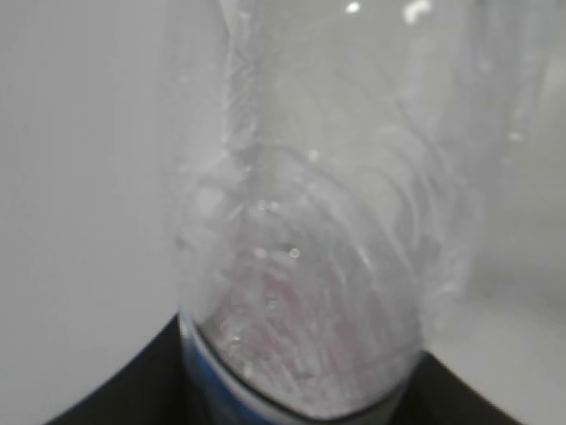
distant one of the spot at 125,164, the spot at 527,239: The spot at 125,164
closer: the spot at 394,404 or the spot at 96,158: The spot at 394,404
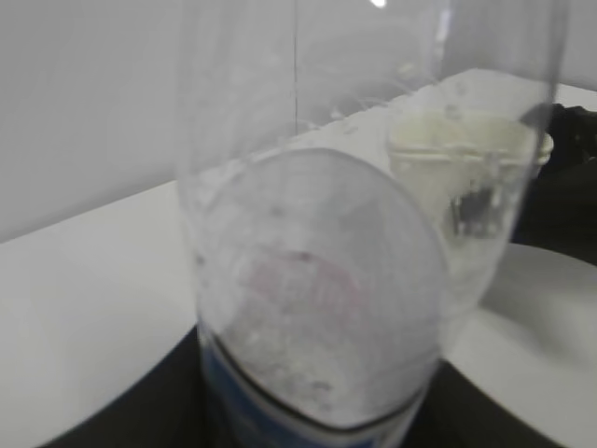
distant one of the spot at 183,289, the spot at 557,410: The spot at 183,289
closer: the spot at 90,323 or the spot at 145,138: The spot at 90,323
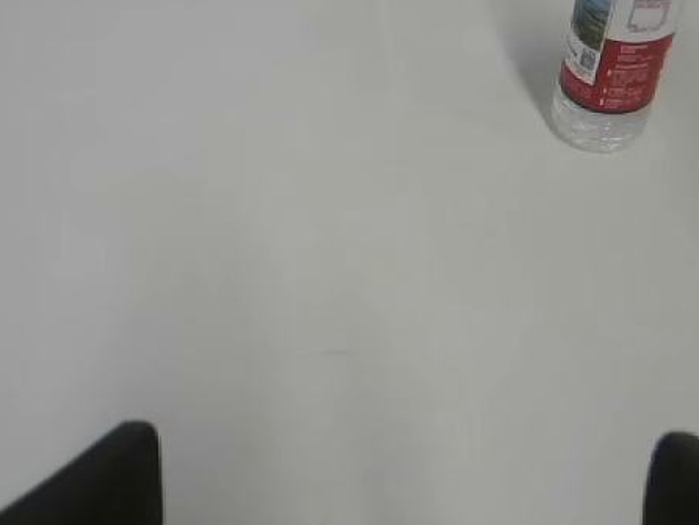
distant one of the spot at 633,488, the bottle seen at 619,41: The bottle seen at 619,41
